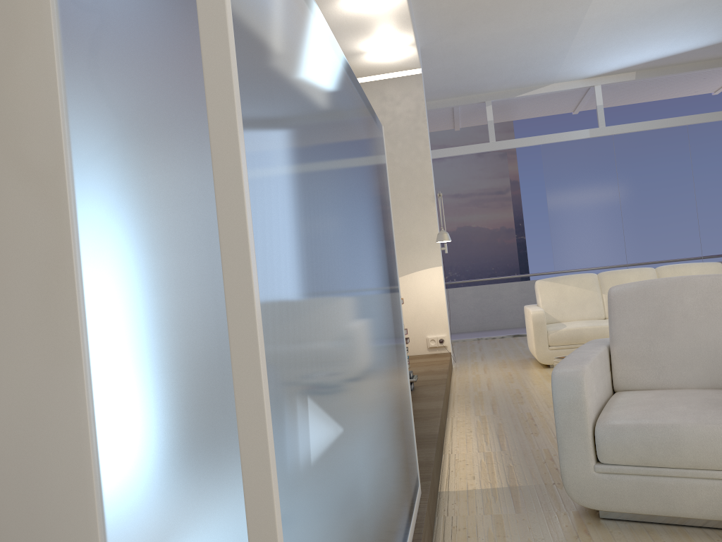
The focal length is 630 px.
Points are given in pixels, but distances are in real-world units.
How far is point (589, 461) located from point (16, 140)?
7.23 feet

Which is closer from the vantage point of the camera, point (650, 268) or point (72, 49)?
point (72, 49)

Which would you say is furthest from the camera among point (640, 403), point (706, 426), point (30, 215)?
point (640, 403)

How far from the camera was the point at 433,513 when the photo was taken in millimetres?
2439

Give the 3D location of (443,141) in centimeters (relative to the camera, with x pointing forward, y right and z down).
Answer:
(1558, 206, -322)

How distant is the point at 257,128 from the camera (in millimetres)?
807

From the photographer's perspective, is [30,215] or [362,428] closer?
[30,215]

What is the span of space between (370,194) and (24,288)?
3.85 ft

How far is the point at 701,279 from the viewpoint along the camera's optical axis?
9.02ft

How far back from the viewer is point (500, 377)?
575 cm

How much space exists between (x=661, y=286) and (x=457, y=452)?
4.56 feet

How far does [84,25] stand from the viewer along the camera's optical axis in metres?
0.77

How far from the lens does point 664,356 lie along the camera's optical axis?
8.89ft

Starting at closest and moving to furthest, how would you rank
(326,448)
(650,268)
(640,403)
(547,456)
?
(326,448)
(640,403)
(547,456)
(650,268)

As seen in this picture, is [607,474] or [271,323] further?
[607,474]

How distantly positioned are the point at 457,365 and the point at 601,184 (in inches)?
155

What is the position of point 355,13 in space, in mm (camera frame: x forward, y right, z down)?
(5239, -50, -2153)

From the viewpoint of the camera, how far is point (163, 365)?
0.75 meters

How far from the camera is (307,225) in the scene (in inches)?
40.3

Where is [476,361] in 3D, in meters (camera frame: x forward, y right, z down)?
(6.94, 1.29, 1.00)

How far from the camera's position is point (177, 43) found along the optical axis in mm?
750

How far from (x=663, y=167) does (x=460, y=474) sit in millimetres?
7300

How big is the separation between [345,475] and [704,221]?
9047 millimetres
